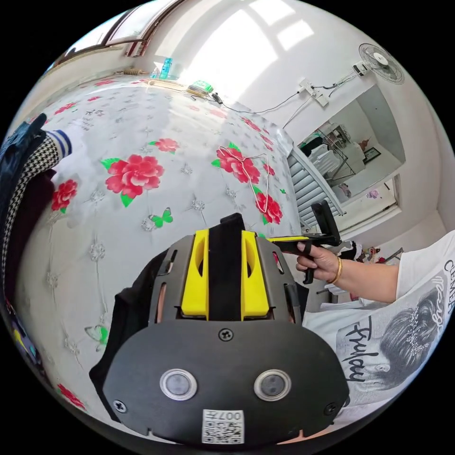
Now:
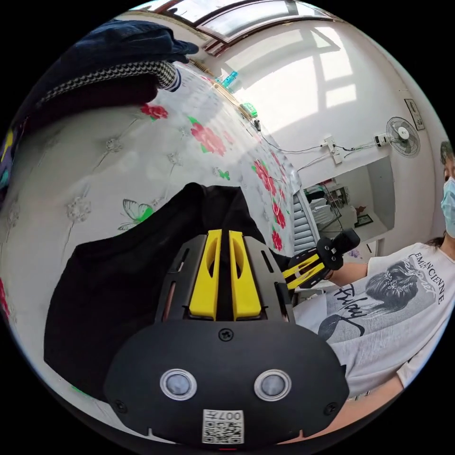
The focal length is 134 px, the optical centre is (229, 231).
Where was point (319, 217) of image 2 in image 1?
[325, 166]
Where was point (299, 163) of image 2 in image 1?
[282, 119]
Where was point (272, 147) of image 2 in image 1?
[243, 114]
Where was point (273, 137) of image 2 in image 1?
[241, 102]
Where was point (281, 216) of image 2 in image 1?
[273, 206]
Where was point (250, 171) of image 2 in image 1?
[212, 171]
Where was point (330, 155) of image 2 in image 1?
[313, 99]
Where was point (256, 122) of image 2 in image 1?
[214, 95]
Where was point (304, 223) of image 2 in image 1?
[309, 182]
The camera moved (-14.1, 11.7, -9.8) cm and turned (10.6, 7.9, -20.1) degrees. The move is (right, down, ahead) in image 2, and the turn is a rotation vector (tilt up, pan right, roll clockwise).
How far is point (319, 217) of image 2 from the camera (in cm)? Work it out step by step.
In image 1: (325, 166)
Lens distortion: too large to triangulate
Depth by eye ≈ 239.0 cm
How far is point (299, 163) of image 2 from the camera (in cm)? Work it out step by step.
In image 1: (282, 119)
Lens distortion: too large to triangulate
Depth by eye ≈ 124.9 cm
